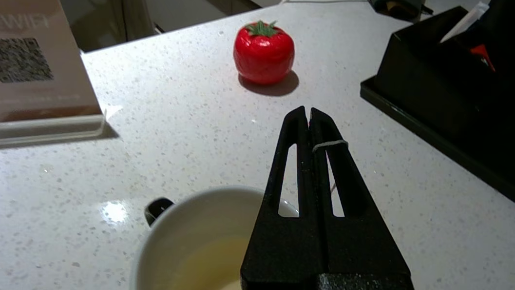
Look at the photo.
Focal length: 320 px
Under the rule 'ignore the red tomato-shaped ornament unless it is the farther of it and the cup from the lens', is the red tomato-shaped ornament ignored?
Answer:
No.
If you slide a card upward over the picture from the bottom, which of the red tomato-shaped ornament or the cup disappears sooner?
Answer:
The cup.
